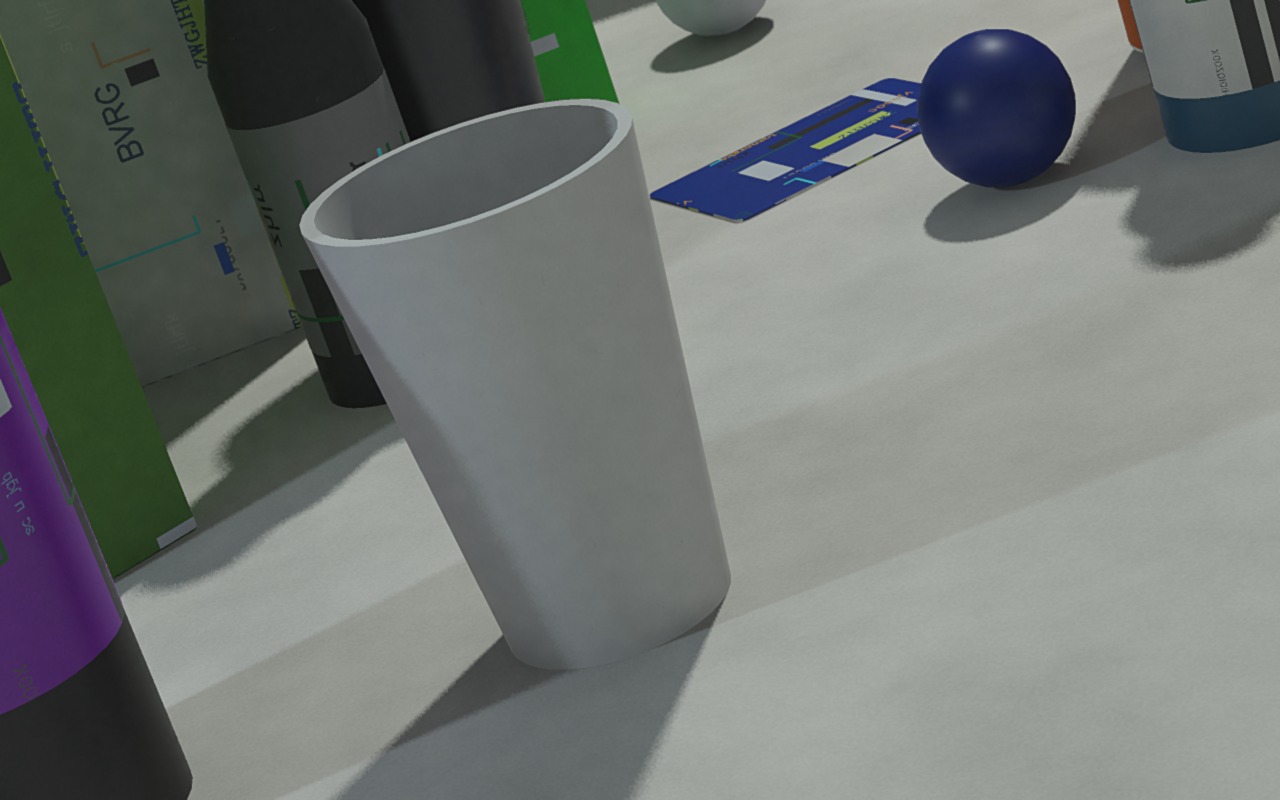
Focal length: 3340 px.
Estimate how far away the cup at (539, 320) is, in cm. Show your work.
Real span ≈ 11.6 cm
Edge pixels: (444, 129), (692, 626)
Span in the image = √((692 − 444)² + (626 − 129)²) = 555 px
Distance = focal length × real span ÷ span in the image = 3340 × 11.6 ÷ 555 = 69.8 cm
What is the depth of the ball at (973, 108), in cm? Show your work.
Real span ≈ 4.0 cm
Edge pixels: (917, 108), (1075, 108)
Span in the image = 1075 − 917 = 158 px
Distance = focal length × real span ÷ span in the image = 3340 × 4.0 ÷ 158 = 84.6 cm
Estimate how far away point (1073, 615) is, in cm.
63.7
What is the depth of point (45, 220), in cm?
78.8
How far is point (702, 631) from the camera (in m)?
0.681
